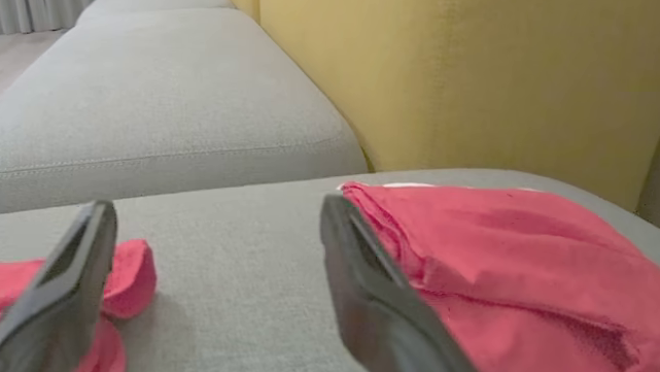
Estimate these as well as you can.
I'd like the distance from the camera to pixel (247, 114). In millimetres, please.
The depth is 634 millimetres.
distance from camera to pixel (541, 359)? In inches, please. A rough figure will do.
Roughly 9 inches.
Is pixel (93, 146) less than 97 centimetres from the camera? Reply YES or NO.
YES
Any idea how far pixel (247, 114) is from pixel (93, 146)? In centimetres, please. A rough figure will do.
Somewhere around 20 centimetres.
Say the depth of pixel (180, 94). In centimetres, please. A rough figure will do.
It's roughly 67 centimetres from the lens.
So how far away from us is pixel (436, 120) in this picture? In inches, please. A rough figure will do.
I'd estimate 23 inches.
